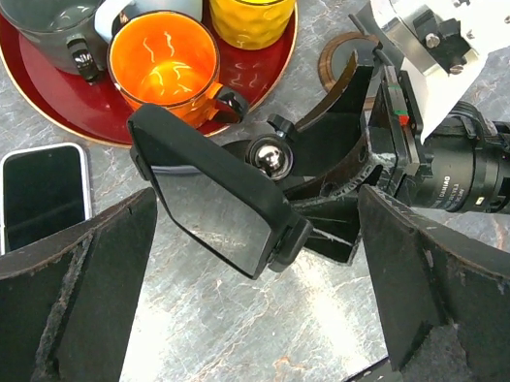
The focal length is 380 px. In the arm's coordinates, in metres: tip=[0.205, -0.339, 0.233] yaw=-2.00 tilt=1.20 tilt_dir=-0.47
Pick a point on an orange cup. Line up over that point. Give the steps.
Orange cup: pixel (164, 54)
Going straight down, the gripper lands at: (233, 244)
Offset right in the image ≈ -0.073 m
Offset up in the image ≈ 0.177 m
Image right, in the arm's axes = (cos(yaw), sin(yaw)) = (cos(-2.00), sin(-2.00)) = (-0.416, -0.909)
Image up, in the arm's axes = (-sin(yaw), cos(yaw)) = (0.909, -0.416)
Move = offset right · image right + offset up · image up = -0.073 · (-0.416, -0.909) + 0.177 · (0.909, -0.416) = (0.191, -0.007) m
Goal = tip + move = (0.205, -0.339) + (0.191, -0.007) = (0.396, -0.346) m
Distance to move = √(0.191² + (-0.007)²) = 0.191 m
Already lined up (within 0.02 m)? 0.191 ≥ 0.02, so no
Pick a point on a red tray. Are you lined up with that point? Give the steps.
Red tray: pixel (93, 112)
Going straight down, the gripper lands at: (233, 244)
Offset right in the image ≈ -0.141 m
Offset up in the image ≈ 0.123 m
Image right, in the arm's axes = (cos(yaw), sin(yaw)) = (cos(-2.00), sin(-2.00)) = (-0.416, -0.909)
Image up, in the arm's axes = (-sin(yaw), cos(yaw)) = (0.909, -0.416)
Move = offset right · image right + offset up · image up = -0.141 · (-0.416, -0.909) + 0.123 · (0.909, -0.416) = (0.170, 0.077) m
Goal = tip + move = (0.205, -0.339) + (0.170, 0.077) = (0.375, -0.262) m
Distance to move = √(0.170² + 0.077²) = 0.187 m
Lined up (within 0.02 m)? 0.187 ≥ 0.02, so no
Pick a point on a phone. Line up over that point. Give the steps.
Phone: pixel (44, 180)
Going straight down, the gripper lands at: (233, 244)
Offset right in the image ≈ -0.174 m
Offset up in the image ≈ 0.053 m
Image right, in the arm's axes = (cos(yaw), sin(yaw)) = (cos(-2.00), sin(-2.00)) = (-0.416, -0.909)
Image up, in the arm's axes = (-sin(yaw), cos(yaw)) = (0.909, -0.416)
Move = offset right · image right + offset up · image up = -0.174 · (-0.416, -0.909) + 0.053 · (0.909, -0.416) = (0.121, 0.136) m
Goal = tip + move = (0.205, -0.339) + (0.121, 0.136) = (0.326, -0.203) m
Distance to move = √(0.121² + 0.136²) = 0.182 m
Already lined up (within 0.02 m)? 0.182 ≥ 0.02, so no
